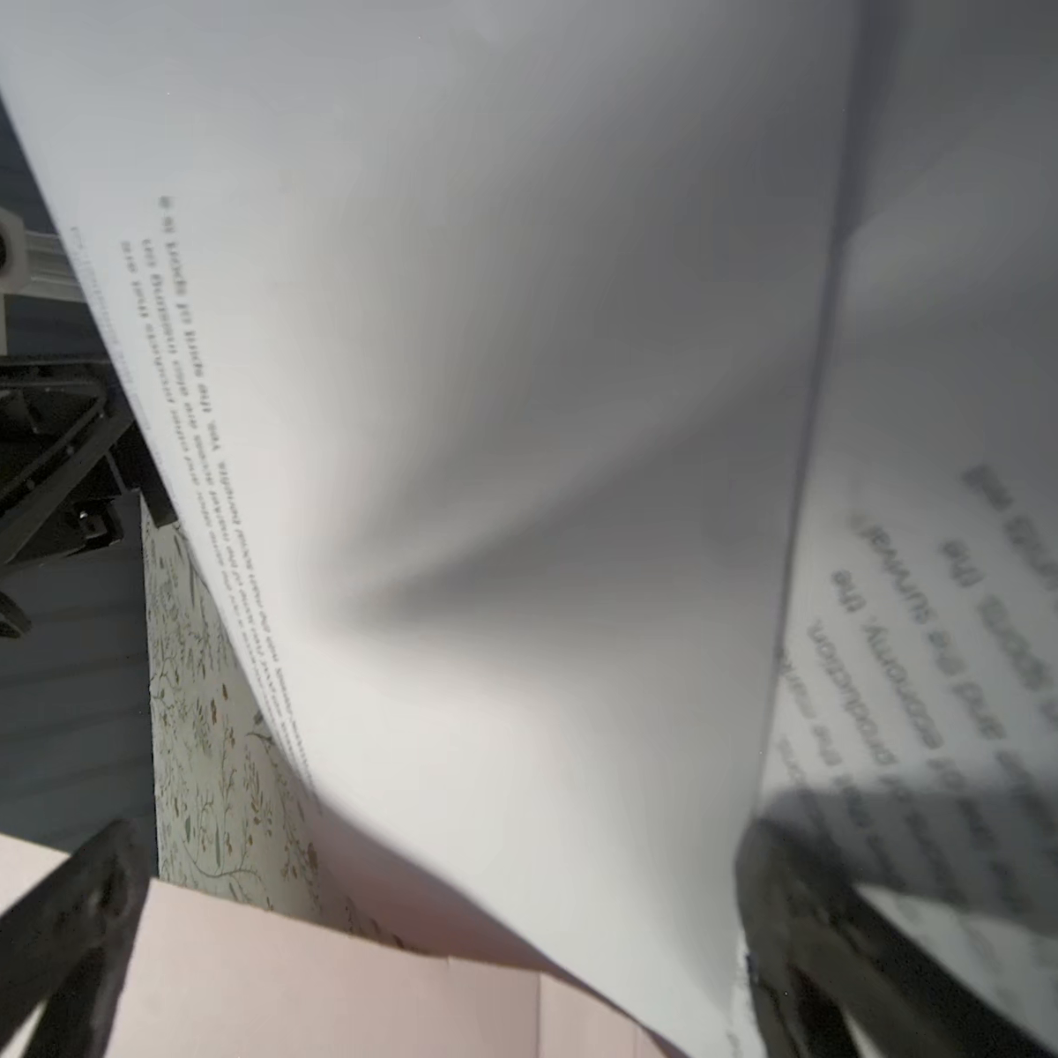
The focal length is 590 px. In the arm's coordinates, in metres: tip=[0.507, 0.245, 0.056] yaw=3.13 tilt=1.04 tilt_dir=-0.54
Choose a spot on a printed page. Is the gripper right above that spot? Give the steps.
Printed page: at (1048, 743)
Where the gripper would land: (606, 786)
Error right in the picture ~ 0.062 m
Error up in the picture ~ 0.027 m
Picture right, in the arm's axes = (cos(yaw), sin(yaw)) = (cos(3.13), sin(3.13)) = (-1.000, 0.012)
Picture up, in the arm's axes = (-sin(yaw), cos(yaw)) = (-0.012, -1.000)
Move = error right * picture right + error up * picture up = 0.062 * (-1.000, 0.012) + 0.027 * (-0.012, -1.000) = (-0.062, -0.026) m
New position = tip + move = (0.507, 0.245) + (-0.062, -0.026) = (0.445, 0.219) m
Distance to move = sqrt((-0.062)**2 + (-0.026)**2) = 0.067 m
Lined up (within 0.02 m)? 0.067 >= 0.02, so no
